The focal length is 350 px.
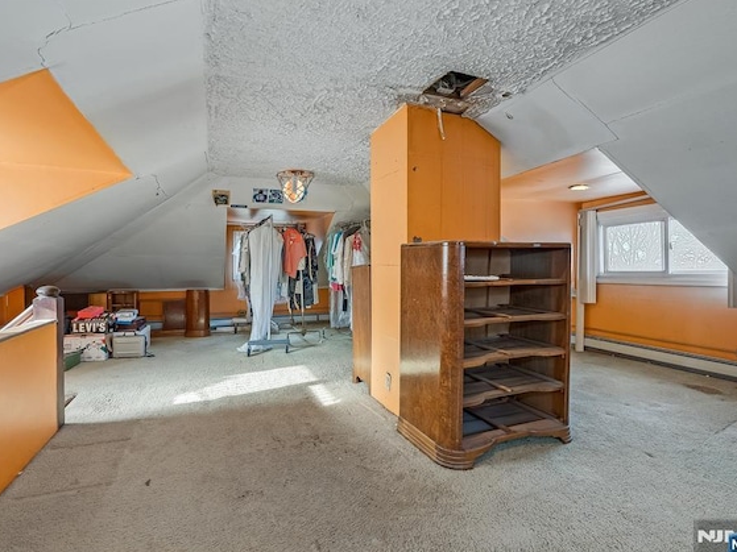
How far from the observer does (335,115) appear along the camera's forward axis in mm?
2407

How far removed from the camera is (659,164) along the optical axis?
2.12 m

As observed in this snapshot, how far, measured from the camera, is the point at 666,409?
2616mm

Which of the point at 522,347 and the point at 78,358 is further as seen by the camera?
the point at 78,358

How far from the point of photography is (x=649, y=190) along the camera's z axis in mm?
2339

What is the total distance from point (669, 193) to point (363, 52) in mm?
2057

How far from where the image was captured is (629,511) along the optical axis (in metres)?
1.50

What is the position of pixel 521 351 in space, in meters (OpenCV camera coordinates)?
(0.85, 0.42, 2.03)

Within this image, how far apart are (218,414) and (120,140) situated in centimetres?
180

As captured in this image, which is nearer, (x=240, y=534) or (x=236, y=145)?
(x=240, y=534)

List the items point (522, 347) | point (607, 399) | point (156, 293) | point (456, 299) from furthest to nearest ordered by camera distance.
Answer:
1. point (156, 293)
2. point (607, 399)
3. point (522, 347)
4. point (456, 299)

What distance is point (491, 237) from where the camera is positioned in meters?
2.51

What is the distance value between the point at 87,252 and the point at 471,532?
449cm

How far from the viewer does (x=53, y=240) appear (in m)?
2.65

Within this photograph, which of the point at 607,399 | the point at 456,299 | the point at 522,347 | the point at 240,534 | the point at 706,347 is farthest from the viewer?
the point at 706,347

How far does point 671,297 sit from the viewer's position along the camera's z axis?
380 cm

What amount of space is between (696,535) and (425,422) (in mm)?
1104

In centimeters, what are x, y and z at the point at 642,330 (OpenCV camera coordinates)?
(302, 59, 403)

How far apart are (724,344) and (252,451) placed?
166 inches

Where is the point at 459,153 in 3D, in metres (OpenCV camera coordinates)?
(0.61, -0.83, 2.42)

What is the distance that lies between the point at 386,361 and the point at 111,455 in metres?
1.68

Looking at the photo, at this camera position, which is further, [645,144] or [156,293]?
[156,293]

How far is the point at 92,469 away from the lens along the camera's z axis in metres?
1.72
